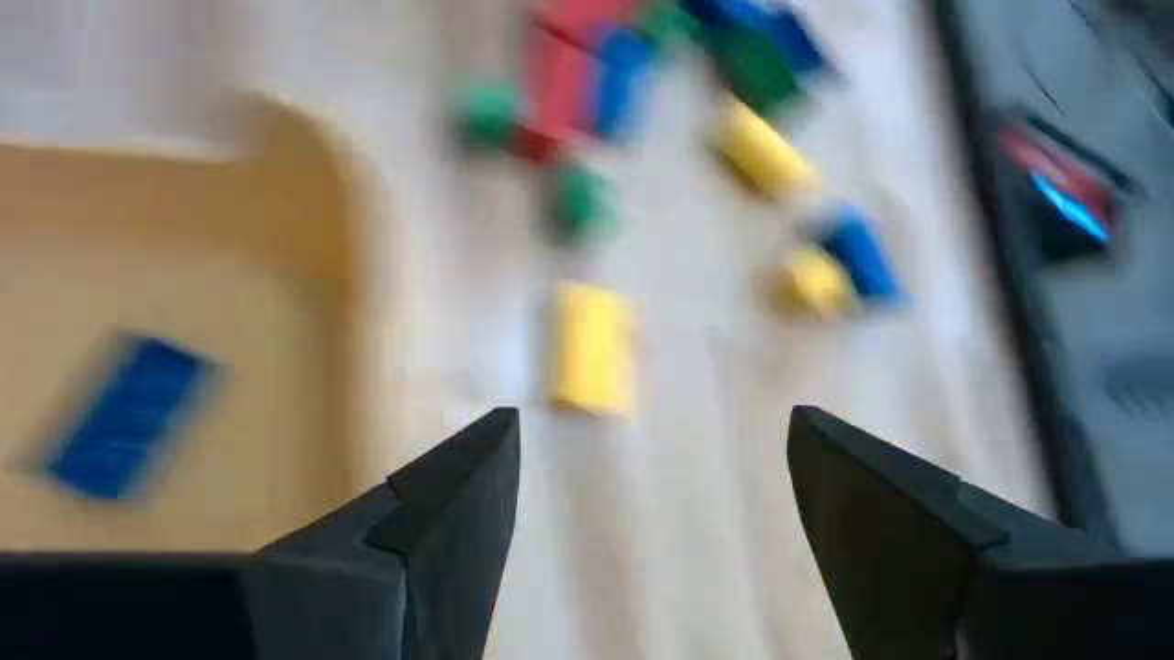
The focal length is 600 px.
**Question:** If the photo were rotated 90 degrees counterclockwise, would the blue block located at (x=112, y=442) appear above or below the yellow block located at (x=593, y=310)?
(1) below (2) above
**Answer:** (1)

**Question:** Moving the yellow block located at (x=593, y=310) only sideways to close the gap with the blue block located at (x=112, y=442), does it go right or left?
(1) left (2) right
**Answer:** (1)

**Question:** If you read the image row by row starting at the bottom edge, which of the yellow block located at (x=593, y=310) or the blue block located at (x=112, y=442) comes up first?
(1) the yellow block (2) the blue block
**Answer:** (2)

